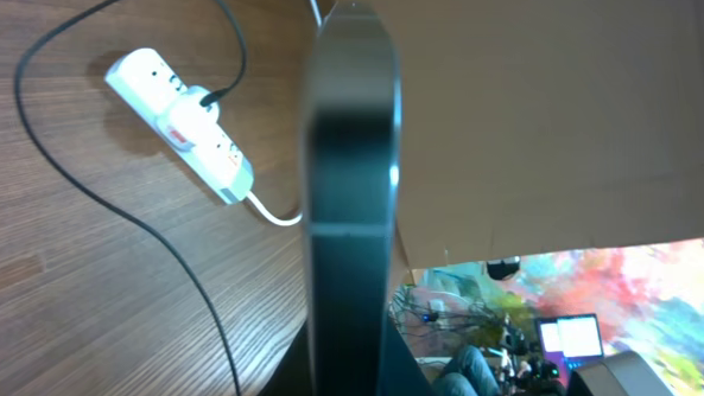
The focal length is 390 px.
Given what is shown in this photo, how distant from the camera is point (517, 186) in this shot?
34.13 inches

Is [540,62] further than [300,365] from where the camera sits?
Yes

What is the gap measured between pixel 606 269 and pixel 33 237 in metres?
2.516

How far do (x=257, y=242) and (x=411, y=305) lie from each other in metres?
2.211

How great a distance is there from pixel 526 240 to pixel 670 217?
0.919 feet

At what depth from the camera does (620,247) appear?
0.839m

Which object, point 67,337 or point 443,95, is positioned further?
point 443,95

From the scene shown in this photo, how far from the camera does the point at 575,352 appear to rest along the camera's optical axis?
221.1 cm

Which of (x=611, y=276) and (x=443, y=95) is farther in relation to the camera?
(x=611, y=276)

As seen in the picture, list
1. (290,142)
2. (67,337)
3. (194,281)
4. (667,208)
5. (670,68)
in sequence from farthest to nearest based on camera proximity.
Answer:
(667,208) > (670,68) > (290,142) > (194,281) > (67,337)

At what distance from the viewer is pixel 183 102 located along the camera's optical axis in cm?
40.3

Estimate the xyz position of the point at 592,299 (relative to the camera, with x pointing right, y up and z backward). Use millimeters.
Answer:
(1393, -587, -2217)

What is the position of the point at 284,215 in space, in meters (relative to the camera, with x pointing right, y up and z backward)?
(-0.107, -0.027, -0.609)

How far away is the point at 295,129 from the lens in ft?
2.207

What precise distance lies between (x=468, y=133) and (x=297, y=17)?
44.3cm

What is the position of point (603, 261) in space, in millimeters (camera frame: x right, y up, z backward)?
(1405, -354, -2139)

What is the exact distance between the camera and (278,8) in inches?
27.10

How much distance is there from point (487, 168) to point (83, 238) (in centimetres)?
77.4

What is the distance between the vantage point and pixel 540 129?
2.682 ft

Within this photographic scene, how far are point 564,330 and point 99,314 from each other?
247.0 cm

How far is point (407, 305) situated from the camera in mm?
2595

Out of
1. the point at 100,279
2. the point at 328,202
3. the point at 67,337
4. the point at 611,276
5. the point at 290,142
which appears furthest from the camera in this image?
the point at 611,276

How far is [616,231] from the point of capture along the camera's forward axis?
831 millimetres
